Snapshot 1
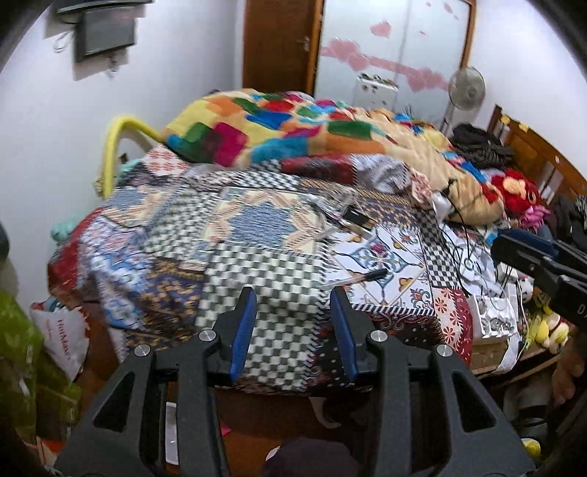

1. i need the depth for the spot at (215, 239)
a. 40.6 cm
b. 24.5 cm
a
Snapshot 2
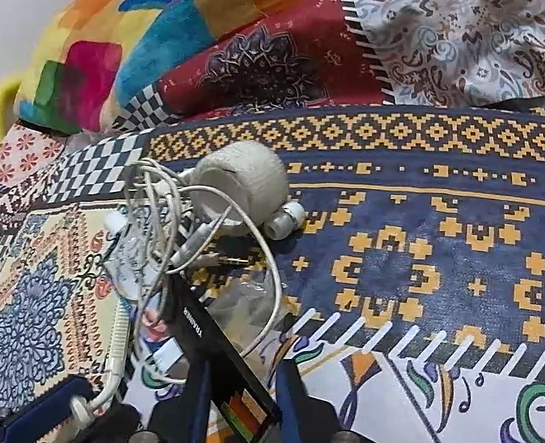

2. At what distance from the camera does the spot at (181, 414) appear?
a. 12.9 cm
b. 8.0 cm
b
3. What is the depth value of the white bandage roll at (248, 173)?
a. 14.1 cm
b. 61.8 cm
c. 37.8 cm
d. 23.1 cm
a
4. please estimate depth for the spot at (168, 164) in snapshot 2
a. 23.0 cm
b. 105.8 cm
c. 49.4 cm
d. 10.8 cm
a
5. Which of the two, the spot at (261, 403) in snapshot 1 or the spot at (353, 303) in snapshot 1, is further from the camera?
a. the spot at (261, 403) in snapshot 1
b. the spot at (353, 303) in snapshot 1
a
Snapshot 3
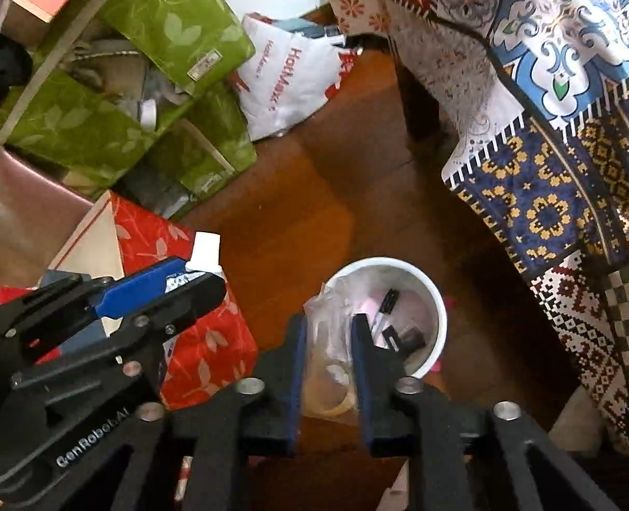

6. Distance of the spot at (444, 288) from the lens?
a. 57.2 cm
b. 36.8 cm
a
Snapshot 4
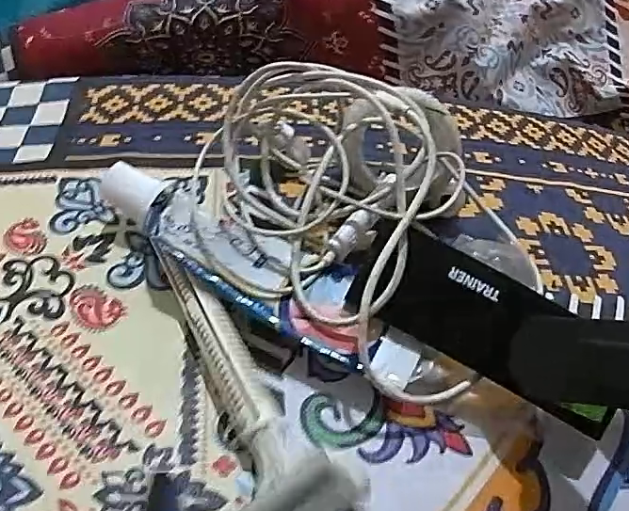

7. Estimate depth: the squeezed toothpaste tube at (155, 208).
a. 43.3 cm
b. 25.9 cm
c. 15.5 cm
c
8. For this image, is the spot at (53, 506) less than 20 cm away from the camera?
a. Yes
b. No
a
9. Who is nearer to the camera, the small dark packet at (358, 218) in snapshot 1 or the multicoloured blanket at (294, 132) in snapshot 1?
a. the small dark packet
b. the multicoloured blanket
a
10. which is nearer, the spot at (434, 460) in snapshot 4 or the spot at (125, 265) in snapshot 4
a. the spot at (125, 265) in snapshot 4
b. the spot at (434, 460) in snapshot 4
b
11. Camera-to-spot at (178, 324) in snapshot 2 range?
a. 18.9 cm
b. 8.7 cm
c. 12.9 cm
c
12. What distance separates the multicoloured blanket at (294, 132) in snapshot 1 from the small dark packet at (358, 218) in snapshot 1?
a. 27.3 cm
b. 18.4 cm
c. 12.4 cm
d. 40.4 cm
d
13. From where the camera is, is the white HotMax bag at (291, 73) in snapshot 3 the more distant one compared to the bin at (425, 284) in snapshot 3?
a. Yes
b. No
a
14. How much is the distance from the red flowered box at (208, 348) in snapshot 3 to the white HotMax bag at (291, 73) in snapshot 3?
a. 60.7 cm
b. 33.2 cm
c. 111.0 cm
a
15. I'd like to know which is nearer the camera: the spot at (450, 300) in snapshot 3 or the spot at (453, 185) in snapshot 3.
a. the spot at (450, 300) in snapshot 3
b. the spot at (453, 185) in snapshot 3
b
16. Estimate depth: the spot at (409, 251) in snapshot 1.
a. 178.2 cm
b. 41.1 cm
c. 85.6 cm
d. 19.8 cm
b
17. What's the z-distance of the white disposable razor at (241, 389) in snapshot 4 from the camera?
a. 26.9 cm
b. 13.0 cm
b
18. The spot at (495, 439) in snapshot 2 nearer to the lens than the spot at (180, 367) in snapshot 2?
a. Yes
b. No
a
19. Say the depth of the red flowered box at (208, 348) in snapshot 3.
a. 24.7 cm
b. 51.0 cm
b
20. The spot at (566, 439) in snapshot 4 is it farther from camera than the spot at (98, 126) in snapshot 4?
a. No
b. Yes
a
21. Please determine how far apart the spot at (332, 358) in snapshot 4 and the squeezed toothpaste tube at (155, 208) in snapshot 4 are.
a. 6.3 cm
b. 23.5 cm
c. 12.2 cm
a
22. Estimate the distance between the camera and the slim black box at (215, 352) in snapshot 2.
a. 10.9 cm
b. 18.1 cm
a
